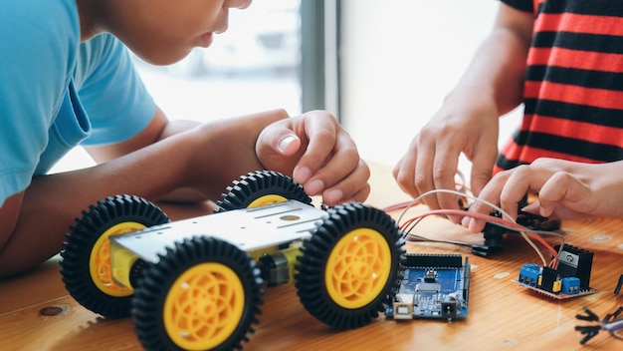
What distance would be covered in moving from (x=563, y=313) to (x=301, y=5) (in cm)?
165

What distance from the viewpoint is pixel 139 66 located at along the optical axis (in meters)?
1.88

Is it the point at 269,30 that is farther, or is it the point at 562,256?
the point at 269,30

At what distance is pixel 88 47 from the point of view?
0.91 meters

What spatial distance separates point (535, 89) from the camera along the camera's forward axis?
103 cm

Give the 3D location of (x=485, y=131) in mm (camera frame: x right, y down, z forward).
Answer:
(233, -59, 877)

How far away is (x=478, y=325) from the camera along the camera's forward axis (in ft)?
1.75

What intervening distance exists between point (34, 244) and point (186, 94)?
1358mm

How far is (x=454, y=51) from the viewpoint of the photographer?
5.94ft

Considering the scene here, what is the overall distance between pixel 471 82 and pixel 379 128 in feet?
3.72

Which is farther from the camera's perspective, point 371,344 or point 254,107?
point 254,107

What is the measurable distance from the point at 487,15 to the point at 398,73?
37cm

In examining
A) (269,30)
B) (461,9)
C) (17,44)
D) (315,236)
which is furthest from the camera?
(269,30)

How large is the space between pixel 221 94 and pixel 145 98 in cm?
102

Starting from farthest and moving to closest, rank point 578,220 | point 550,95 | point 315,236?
point 550,95 → point 578,220 → point 315,236

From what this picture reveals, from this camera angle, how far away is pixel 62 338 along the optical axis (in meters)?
0.54

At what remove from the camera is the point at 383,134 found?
2.12m

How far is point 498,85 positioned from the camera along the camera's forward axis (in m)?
1.01

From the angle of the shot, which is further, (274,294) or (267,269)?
(274,294)

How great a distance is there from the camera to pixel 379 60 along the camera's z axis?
207 centimetres

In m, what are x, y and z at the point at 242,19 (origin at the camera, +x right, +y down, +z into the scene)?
(-0.22, -0.49, 2.06)

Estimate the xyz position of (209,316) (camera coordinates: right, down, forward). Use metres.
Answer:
(-0.07, 0.10, 0.45)

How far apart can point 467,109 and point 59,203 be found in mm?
538
